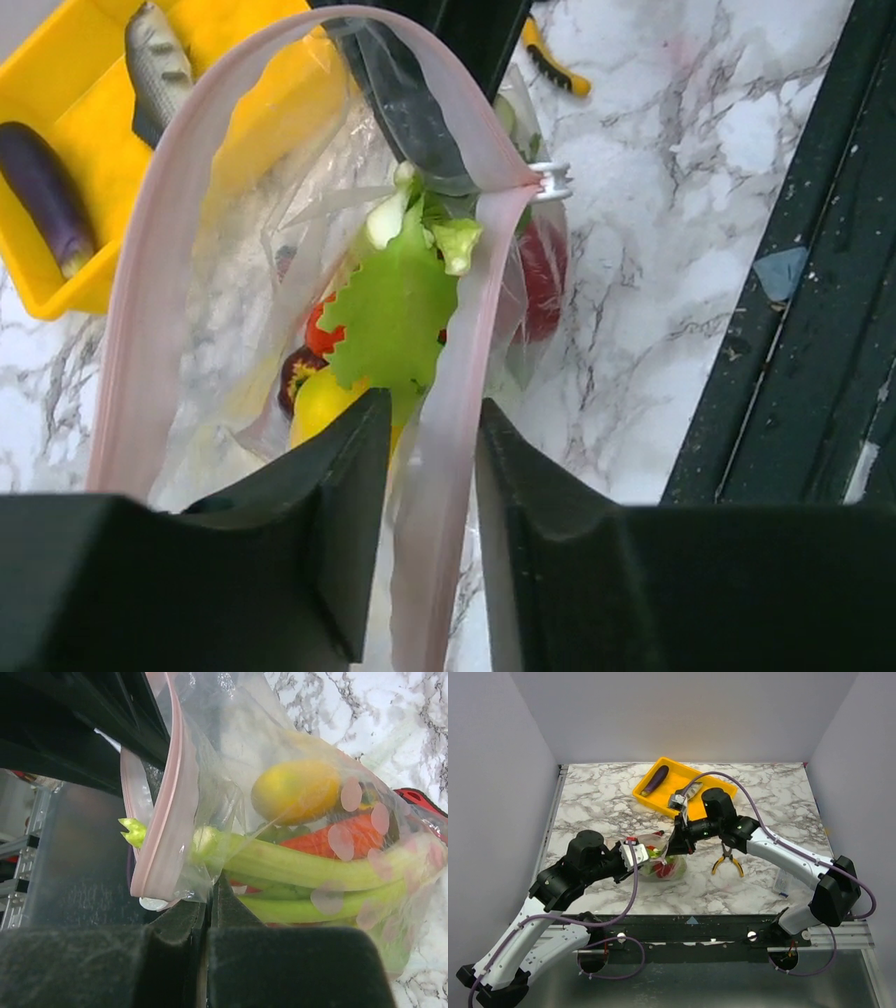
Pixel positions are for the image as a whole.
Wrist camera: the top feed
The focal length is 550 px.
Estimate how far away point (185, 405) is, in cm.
45.5
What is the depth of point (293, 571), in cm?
6.2
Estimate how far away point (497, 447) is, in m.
0.104
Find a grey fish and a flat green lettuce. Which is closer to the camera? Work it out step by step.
Grey fish: at (157, 63), depth: about 47.0 cm
Flat green lettuce: at (392, 308), depth: about 16.4 cm
Depths: 16.4 < 47.0
Answer: flat green lettuce
